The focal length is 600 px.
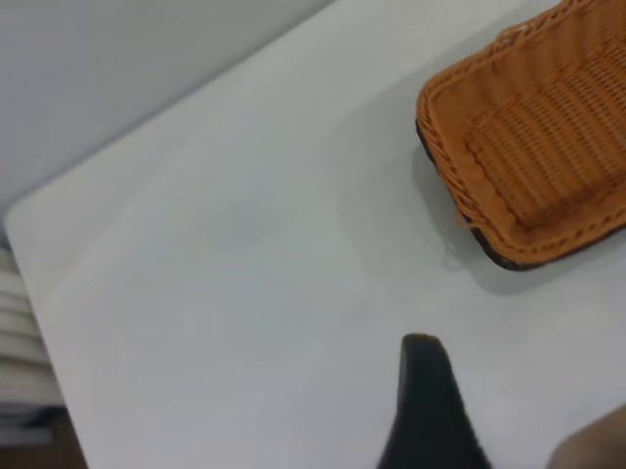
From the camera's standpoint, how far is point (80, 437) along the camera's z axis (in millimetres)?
677

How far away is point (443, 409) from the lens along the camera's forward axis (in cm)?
9.6

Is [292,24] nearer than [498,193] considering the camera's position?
No

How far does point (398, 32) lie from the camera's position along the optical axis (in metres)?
0.735

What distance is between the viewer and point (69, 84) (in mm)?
688

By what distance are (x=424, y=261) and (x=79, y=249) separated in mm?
424

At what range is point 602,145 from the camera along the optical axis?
1.955 feet

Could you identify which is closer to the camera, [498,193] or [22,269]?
[498,193]

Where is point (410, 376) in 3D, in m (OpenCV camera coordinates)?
(0.016, 0.024, 0.107)

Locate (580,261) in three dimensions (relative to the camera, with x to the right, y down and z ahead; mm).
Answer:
(264, 20, 612)

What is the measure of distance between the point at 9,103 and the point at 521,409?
630 mm

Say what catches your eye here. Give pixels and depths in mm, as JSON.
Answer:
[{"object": "brown basket", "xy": [539, 147], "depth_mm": 610}]

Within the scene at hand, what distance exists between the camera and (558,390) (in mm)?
583

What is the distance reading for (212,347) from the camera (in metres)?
0.673

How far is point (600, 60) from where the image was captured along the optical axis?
620 millimetres

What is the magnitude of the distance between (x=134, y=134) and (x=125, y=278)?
19.4 centimetres

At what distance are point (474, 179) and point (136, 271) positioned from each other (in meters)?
0.406
